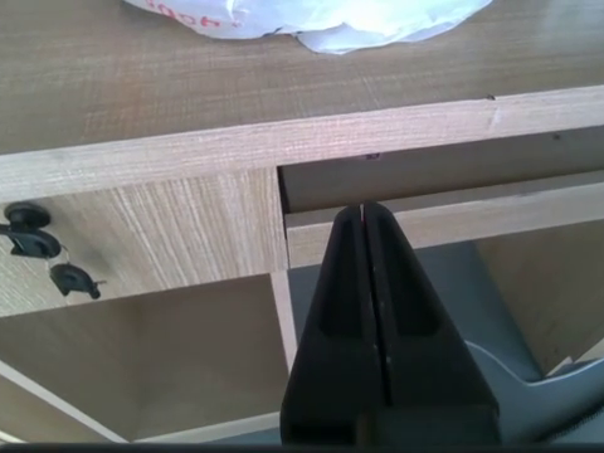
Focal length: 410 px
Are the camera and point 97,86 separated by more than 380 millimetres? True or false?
false
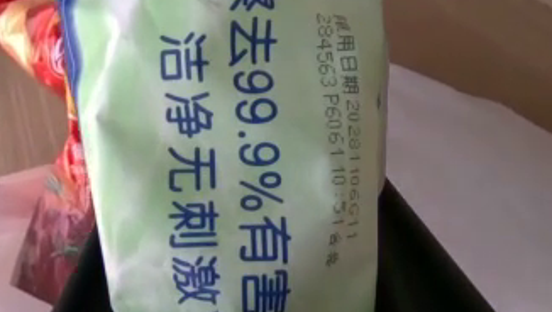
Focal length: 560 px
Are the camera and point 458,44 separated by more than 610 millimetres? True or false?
false
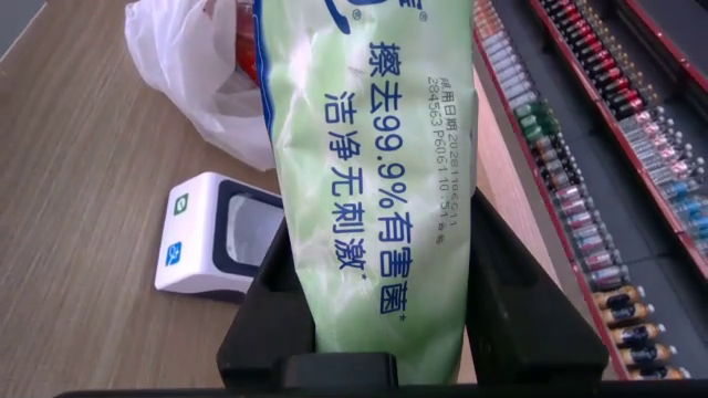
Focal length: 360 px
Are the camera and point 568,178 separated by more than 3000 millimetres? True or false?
false
